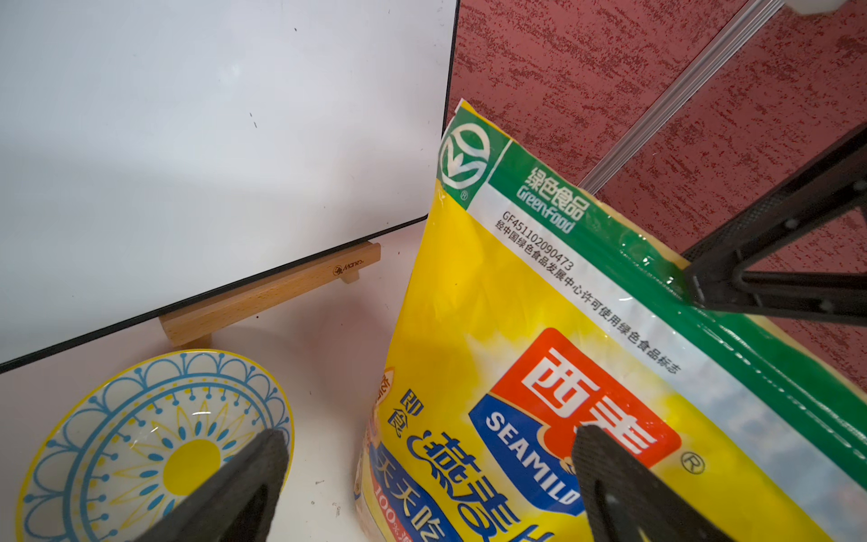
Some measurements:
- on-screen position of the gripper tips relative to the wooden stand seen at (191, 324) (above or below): Below.
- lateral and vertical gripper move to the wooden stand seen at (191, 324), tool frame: 6.7 inches to the left and 1.7 inches down.
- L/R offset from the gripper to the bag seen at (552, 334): 2.3 inches to the right.
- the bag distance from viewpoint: 5.7 inches.
